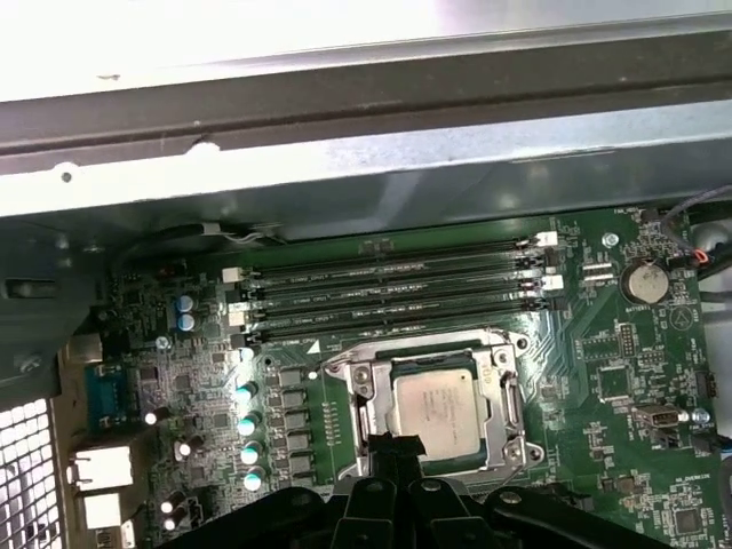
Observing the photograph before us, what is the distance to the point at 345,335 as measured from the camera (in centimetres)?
22.3

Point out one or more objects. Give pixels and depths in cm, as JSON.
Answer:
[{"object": "green motherboard", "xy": [639, 456], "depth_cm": 22.7}]

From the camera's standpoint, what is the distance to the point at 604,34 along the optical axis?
25.5 cm

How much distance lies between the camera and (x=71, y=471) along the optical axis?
7.41 inches

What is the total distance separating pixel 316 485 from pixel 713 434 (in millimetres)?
200

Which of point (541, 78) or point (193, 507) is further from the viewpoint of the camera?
point (193, 507)

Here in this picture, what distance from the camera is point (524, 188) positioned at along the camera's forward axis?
0.520 feet

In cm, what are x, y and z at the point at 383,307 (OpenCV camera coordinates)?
(0.9, 1.3, 22.3)

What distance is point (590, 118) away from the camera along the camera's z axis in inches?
3.07

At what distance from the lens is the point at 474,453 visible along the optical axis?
0.718ft

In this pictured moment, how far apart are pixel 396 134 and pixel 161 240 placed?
0.396ft

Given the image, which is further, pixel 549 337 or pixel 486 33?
pixel 486 33

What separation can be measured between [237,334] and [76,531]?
0.104 meters

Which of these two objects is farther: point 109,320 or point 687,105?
point 109,320

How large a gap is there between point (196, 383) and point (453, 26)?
0.236 metres

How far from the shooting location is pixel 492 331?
8.71 inches

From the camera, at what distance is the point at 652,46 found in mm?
77

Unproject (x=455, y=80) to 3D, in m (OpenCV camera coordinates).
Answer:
(0.015, -0.034, 0.076)
